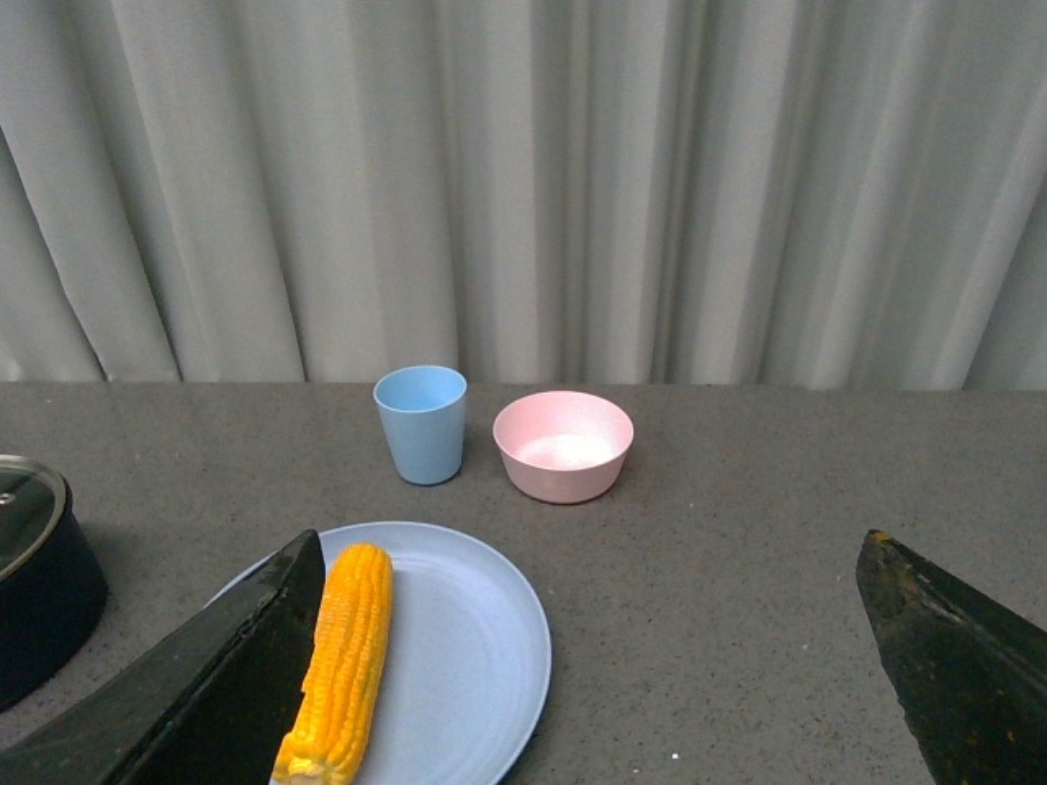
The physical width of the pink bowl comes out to 109 millimeters.
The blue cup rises 82 millimeters from the table.
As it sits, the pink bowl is 41 millimeters tall.
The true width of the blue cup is 67 millimeters.
